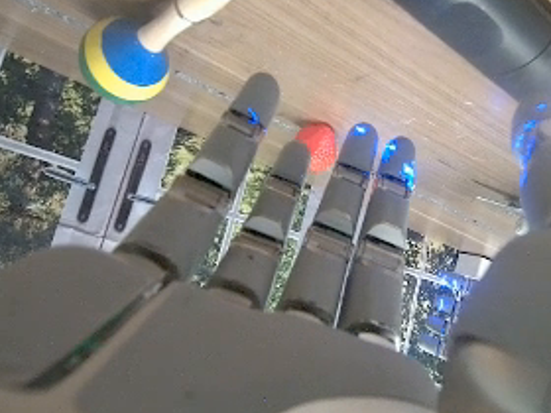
The remote at [490, 2] is how far from the point at [382, 118] (millimetres)? Roughly is fine.
195

Tell me the distance from the viewpoint to the remote at [490, 2]. Report lengths in millimetres. Roughly is fine.
146

From the camera's viewpoint, is the point at [475, 221] closer in than the point at [42, 85]?
yes

quick check: the point at [32, 81] or the point at [382, 118] closer to cam?
point at [382, 118]

Could you estimate how far the point at [42, 176] is from the camera (millimetres)? Roughly is fine.
654

distance camera the point at [12, 215]
Report lengths in millimetres. Roughly is fine.
646

Compute the depth of the point at [148, 38] in camera coordinates. Report lengths in millimetres. Roughly is fine.
301

How far off is the point at [475, 221] from the point at [42, 85] (millimetres)? Roughly is fine.
593

